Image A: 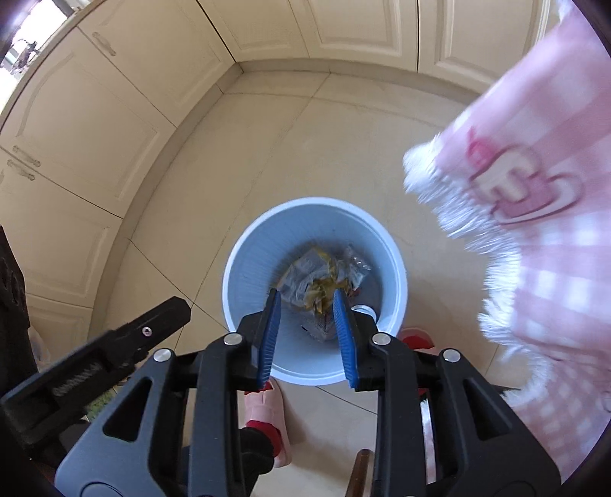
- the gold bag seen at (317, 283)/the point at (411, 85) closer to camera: The gold bag seen at (317, 283).
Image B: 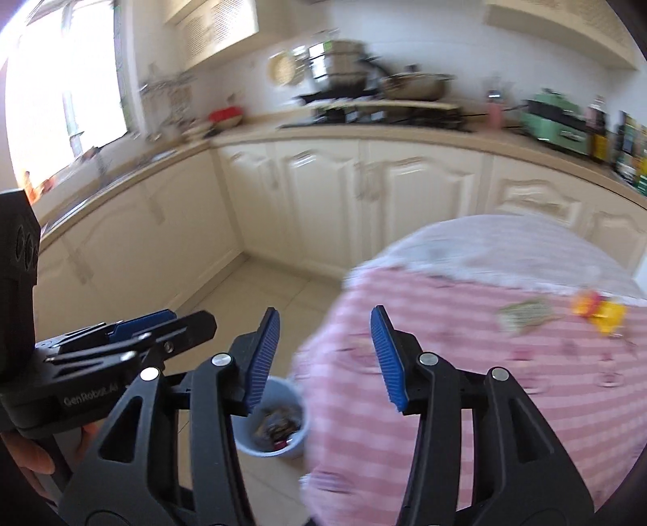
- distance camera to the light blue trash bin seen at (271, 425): 63.8 centimeters.
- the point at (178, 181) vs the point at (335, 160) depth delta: 15.0 centimeters.
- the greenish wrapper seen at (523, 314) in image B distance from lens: 20.8 centimeters.
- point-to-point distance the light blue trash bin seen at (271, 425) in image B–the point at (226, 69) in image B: 217.7 centimeters.
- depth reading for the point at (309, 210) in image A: 32.8 centimeters.
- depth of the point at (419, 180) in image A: 10.8 centimeters.
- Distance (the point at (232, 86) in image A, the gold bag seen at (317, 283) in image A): 102.2 centimeters.
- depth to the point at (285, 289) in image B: 132.7 centimeters.
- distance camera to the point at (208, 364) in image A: 6.2 centimeters.
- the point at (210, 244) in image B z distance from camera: 128.3 centimeters.
